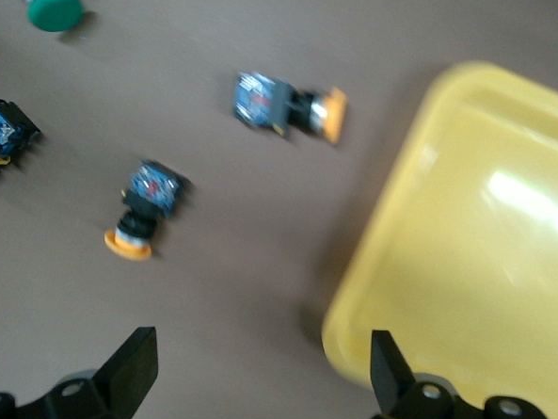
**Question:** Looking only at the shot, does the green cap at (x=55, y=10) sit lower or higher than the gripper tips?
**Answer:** Higher

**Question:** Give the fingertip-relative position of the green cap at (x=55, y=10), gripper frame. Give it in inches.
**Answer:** Left: 6.3 in, up: 7.4 in and forward: 4.8 in

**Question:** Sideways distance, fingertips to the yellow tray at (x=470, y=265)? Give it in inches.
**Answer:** Right: 6.5 in

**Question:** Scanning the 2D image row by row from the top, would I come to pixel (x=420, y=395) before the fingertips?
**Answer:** No

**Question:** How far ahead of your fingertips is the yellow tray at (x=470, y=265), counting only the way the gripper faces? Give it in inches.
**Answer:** Around 5.6 in

